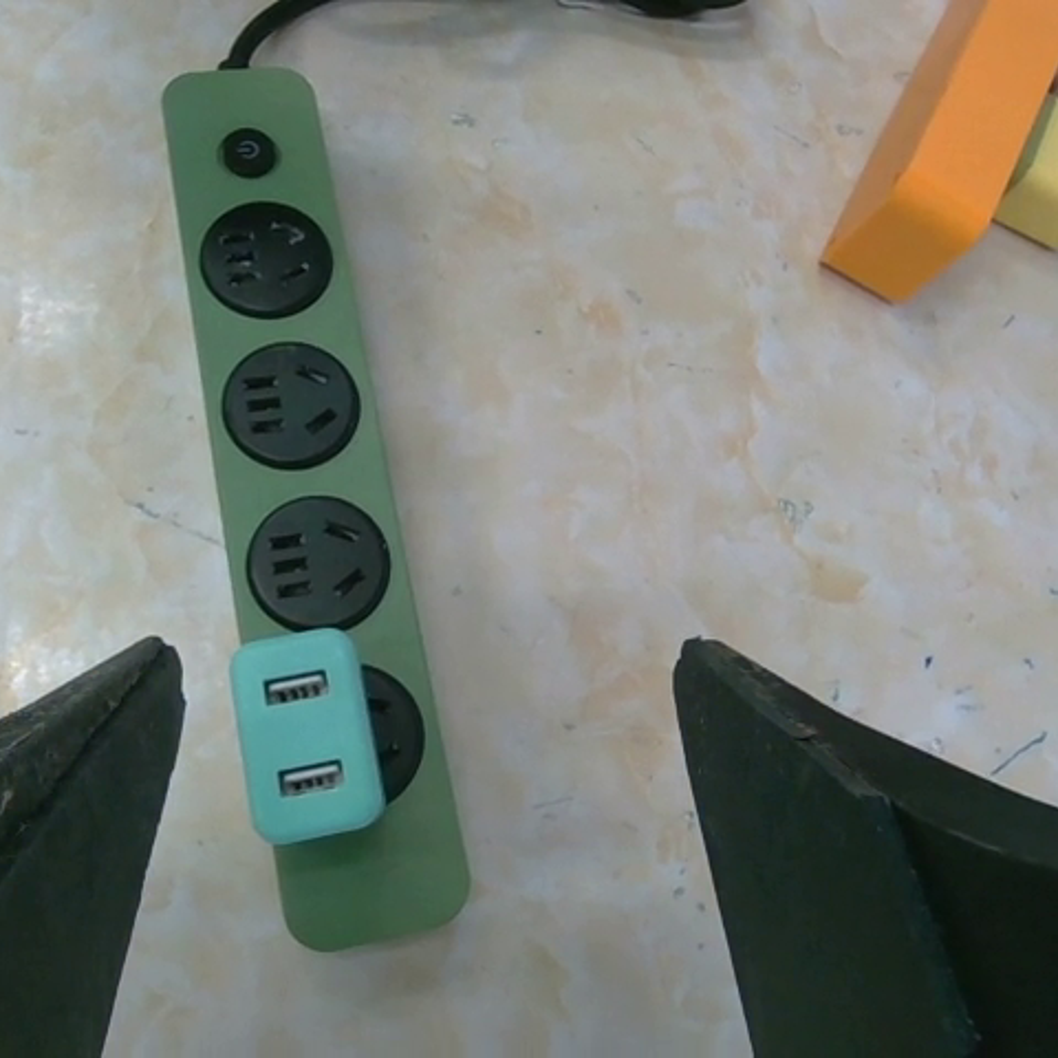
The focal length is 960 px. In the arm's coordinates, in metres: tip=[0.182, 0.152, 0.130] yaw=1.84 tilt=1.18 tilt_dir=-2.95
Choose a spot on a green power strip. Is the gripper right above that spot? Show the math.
Green power strip: at (378, 882)
Going straight down, the gripper lands at: (374, 727)
Error right in the picture ≈ 0.002 m
Error up in the picture ≈ -0.036 m
Picture right, in the arm's axes = (cos(yaw), sin(yaw)) = (cos(1.84), sin(1.84)) = (-0.266, 0.964)
Picture up, in the arm's axes = (-sin(yaw), cos(yaw)) = (-0.964, -0.266)
Move = error right · picture right + error up · picture up = 0.002 · (-0.266, 0.964) + (-0.036) · (-0.964, -0.266) = (0.034, 0.012) m
Target = tip + move = (0.182, 0.152) + (0.034, 0.012) = (0.216, 0.164) m
Length of the move = √(0.034² + 0.012²) = 0.036 m
Lined up (within 0.02 m)? 0.036 ≥ 0.02, so no
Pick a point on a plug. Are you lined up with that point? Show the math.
Plug: at (298, 695)
Going straight down, the gripper lands at: (374, 727)
Error right in the picture ≈ -0.020 m
Error up in the picture ≈ 0.002 m
Picture right, in the arm's axes = (cos(yaw), sin(yaw)) = (cos(1.84), sin(1.84)) = (-0.266, 0.964)
Picture up, in the arm's axes = (-sin(yaw), cos(yaw)) = (-0.964, -0.266)
Move = error right · picture right + error up · picture up = -0.020 · (-0.266, 0.964) + 0.002 · (-0.964, -0.266) = (0.003, -0.020) m
Target = tip + move = (0.182, 0.152) + (0.003, -0.020) = (0.185, 0.132) m
Length of the move = √(0.003² + (-0.020)²) = 0.02022 m
Lined up (within 0.02 m)? 0.02022 ≥ 0.02, so no
